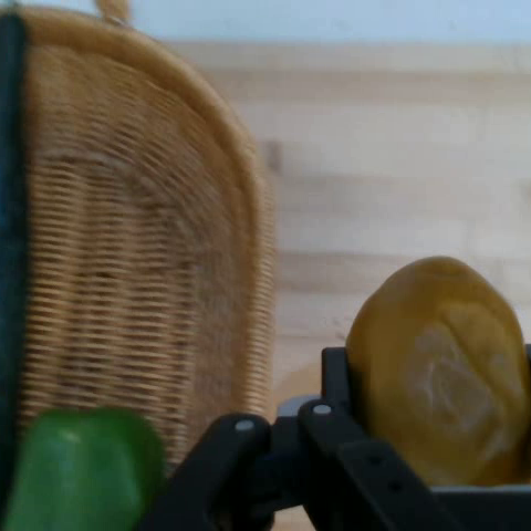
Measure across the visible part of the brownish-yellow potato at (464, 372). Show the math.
Actual span: about 4.2 cm
Opposite edges: (358, 394), (526, 360)
Span in the image = sqrt((526 - 358)^2 + (394 - 360)^2) = 171 px
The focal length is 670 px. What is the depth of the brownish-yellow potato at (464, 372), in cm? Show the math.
Depth = focal length * actual span / span in the image = 670 * 4.2 / 171 = 16.5 cm
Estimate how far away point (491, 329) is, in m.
0.16
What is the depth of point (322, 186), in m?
0.39
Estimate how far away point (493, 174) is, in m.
0.39
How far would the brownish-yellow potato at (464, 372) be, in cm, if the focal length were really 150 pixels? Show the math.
Depth = focal length * actual span / span in the image = 150 * 4.2 / 171 = 3.7 cm
